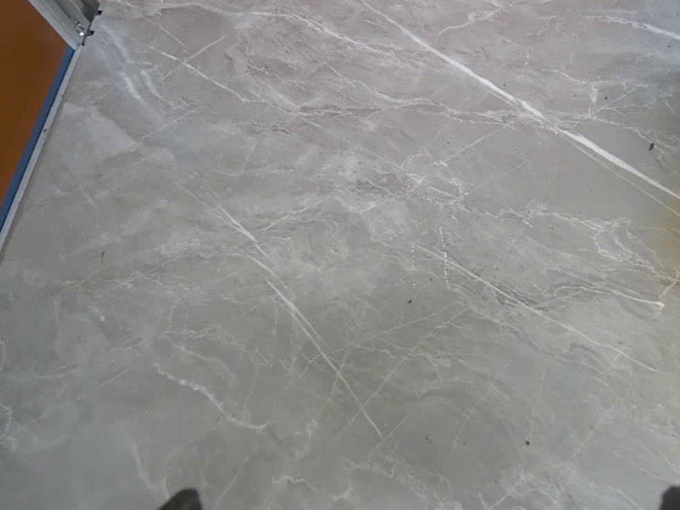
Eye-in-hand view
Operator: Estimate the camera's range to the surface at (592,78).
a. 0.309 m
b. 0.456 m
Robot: a.
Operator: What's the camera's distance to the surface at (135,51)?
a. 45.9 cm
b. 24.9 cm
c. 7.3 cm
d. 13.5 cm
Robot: a.
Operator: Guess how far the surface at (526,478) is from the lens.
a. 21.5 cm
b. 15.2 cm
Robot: a.
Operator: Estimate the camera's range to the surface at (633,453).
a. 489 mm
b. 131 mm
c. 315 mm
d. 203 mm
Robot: d.
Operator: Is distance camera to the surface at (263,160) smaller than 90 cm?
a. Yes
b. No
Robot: a.
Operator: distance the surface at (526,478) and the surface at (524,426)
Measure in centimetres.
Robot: 2.2 cm
